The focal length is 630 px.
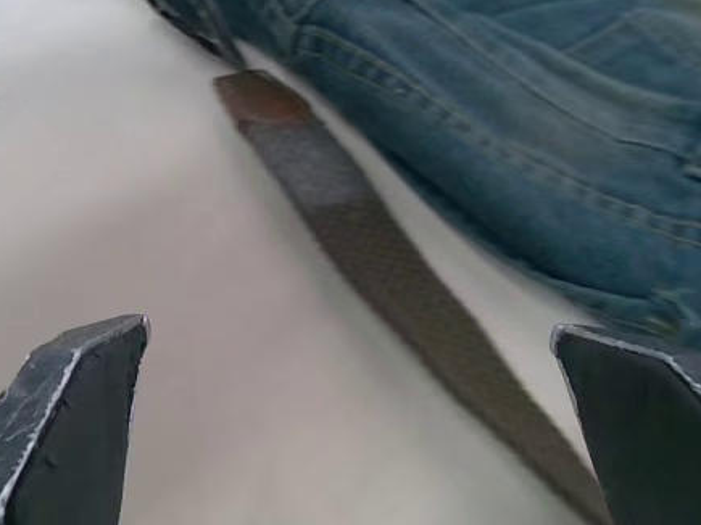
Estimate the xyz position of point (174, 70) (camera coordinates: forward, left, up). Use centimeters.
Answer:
(25.9, 7.3, 8.0)

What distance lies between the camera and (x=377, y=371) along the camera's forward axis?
0.20 metres

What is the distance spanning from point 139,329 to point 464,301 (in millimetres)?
135

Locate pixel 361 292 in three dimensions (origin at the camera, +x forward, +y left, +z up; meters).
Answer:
(0.212, -0.003, -0.010)

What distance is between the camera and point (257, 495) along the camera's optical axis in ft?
0.57

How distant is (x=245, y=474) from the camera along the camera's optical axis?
17.5 cm

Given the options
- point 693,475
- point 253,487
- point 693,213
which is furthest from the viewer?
point 693,213

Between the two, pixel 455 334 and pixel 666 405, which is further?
pixel 455 334

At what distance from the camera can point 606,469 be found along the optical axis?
9.1 cm

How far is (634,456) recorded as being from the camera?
0.08m

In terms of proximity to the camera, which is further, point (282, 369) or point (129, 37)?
point (129, 37)

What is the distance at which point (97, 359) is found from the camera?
0.254ft

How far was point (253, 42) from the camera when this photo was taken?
268 millimetres

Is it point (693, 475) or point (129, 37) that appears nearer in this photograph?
point (693, 475)

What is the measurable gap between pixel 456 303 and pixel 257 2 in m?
0.15

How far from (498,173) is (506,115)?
0.100ft

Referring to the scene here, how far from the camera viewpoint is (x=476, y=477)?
0.18 meters

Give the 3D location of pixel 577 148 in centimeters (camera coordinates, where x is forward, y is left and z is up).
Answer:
(23.8, -8.3, 4.2)

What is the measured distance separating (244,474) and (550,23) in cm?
22.6

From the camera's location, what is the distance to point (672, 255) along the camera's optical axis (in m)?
0.22

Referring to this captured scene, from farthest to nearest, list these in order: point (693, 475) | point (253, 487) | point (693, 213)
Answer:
point (693, 213), point (253, 487), point (693, 475)

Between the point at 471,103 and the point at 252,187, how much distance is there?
0.288 ft

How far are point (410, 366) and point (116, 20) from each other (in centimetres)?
19.8
